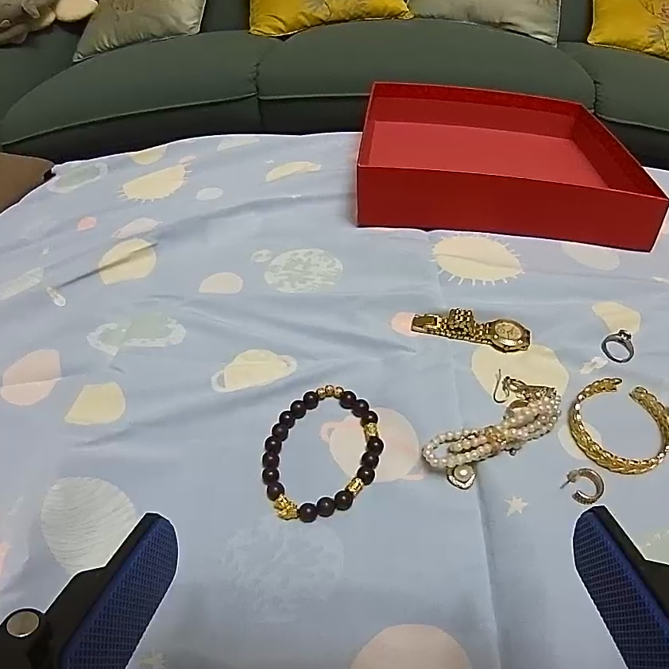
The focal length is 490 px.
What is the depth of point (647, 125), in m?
0.84
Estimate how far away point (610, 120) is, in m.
0.85
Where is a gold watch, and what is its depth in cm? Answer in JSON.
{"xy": [505, 336], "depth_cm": 27.5}
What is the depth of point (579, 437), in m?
0.23
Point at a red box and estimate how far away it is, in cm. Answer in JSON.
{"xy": [444, 156], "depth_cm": 43.9}
